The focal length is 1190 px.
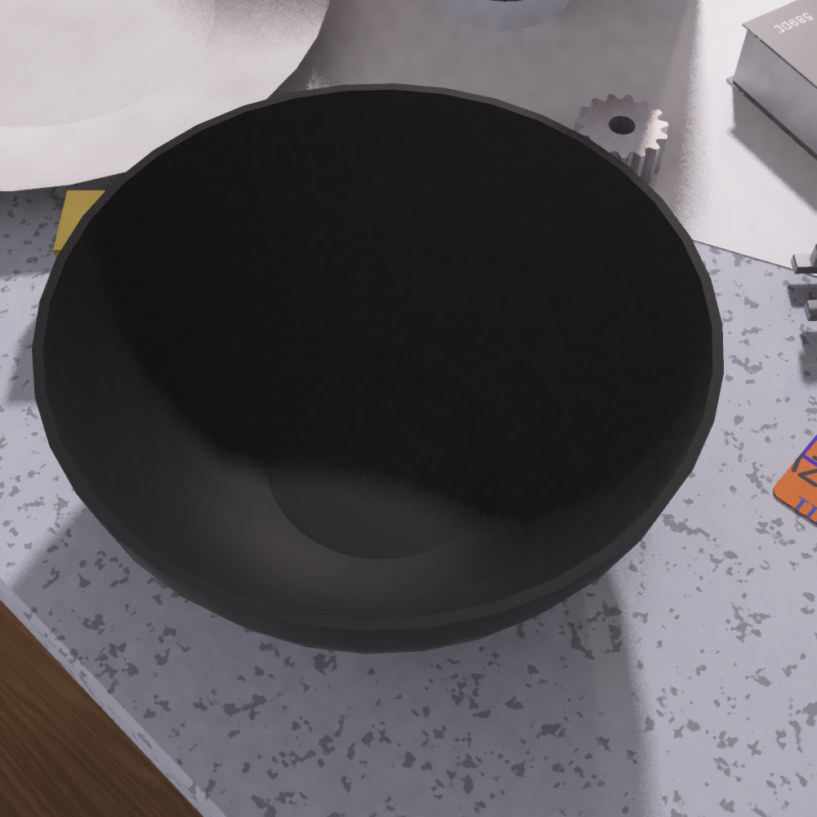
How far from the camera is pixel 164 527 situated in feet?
1.14

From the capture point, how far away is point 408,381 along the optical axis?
41.0 centimetres

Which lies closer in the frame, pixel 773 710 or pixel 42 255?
pixel 773 710

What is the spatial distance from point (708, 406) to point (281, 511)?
0.14m

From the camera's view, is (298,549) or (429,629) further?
(298,549)

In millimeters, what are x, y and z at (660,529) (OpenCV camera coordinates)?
(81, 39, 383)

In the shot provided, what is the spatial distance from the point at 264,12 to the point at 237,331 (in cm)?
17.7

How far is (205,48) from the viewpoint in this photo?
0.51 metres

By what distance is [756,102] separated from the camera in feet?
1.62

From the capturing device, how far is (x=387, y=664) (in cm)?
35.6

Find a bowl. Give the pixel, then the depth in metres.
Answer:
(378, 364), 0.414 metres

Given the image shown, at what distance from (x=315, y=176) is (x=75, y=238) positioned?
0.09m

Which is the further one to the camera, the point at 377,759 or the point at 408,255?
the point at 408,255

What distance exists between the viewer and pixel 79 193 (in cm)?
42.0

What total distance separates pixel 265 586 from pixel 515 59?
0.27 metres

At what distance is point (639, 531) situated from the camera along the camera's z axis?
29.3 cm

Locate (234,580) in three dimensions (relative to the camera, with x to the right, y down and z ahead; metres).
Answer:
(-0.050, 0.050, 0.344)

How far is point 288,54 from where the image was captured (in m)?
0.48
